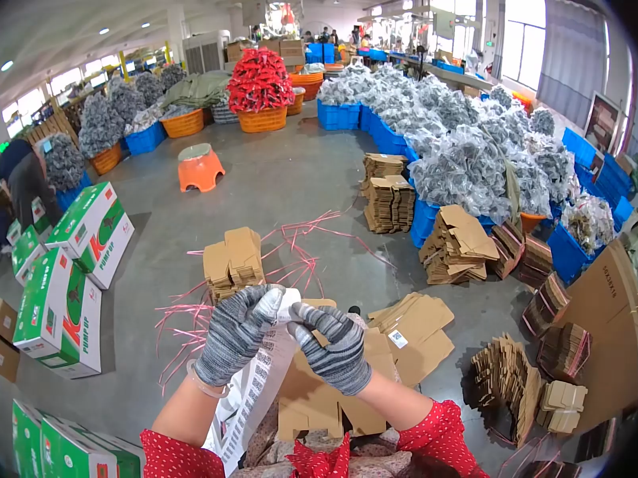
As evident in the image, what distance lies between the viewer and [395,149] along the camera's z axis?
67.83 inches

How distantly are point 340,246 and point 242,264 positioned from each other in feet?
1.76

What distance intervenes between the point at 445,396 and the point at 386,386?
2.432ft

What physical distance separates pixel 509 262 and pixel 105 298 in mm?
2189

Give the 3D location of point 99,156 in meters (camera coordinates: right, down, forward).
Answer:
(-2.263, -0.870, 1.689)

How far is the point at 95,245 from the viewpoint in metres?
0.93

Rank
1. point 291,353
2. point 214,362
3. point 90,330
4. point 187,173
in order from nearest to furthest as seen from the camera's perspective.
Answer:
1. point 214,362
2. point 291,353
3. point 90,330
4. point 187,173

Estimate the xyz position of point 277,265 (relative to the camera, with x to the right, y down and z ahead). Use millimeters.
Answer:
(-204, 131, 1197)

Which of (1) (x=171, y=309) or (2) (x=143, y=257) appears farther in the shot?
(2) (x=143, y=257)

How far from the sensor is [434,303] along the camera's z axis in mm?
881

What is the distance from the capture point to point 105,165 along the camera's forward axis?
176.5cm

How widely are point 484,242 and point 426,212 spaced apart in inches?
13.17

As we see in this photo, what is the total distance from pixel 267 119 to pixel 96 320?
2.22 m

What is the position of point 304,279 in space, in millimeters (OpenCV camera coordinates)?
(-66, 192, 1144)

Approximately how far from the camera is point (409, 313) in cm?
87.3

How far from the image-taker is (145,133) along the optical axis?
6.673 feet

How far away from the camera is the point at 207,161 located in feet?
5.01

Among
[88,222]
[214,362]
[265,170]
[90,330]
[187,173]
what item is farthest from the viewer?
[265,170]

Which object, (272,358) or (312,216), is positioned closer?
(272,358)

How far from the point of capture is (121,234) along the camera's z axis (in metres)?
1.18

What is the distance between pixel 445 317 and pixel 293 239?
843 mm

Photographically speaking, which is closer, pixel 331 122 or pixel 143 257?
pixel 143 257

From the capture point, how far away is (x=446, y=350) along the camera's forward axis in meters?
0.72
